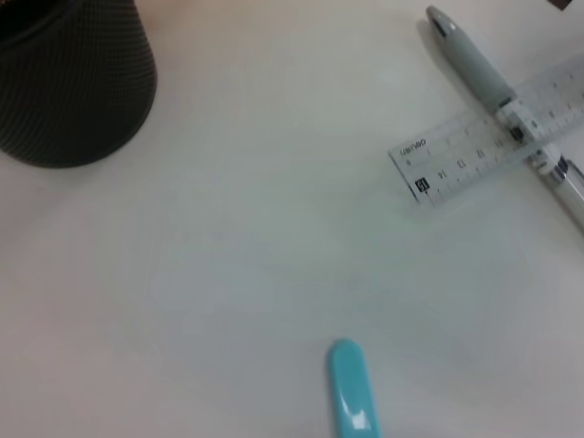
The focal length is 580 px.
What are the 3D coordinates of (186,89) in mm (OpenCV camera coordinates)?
(-46, -57, 258)

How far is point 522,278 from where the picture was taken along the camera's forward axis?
25.3 centimetres

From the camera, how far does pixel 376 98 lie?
0.264 m

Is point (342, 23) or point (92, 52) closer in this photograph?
point (92, 52)

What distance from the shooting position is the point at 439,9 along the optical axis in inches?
10.77

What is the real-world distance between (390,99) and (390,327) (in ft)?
0.331

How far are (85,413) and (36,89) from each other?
0.127 m

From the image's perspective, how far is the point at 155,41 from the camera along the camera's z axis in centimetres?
26.1

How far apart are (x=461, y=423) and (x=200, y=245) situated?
12.9 cm

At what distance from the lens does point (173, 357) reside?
0.776 ft

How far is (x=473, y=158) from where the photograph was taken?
24.5 cm

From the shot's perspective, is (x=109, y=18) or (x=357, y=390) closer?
(x=109, y=18)

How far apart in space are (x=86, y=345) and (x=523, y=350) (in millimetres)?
179

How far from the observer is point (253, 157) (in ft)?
0.835

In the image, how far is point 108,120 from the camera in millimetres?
225

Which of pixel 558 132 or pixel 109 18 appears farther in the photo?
pixel 558 132

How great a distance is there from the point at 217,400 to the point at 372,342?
67mm

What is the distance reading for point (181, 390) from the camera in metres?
0.234

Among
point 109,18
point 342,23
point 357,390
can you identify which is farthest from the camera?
point 342,23

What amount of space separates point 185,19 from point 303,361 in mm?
159

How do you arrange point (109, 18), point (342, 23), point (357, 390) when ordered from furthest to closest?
point (342, 23) → point (357, 390) → point (109, 18)

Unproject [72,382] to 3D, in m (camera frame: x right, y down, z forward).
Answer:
(-0.087, 0.065, 0.232)

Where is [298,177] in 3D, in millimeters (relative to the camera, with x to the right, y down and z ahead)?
(3, -18, 254)
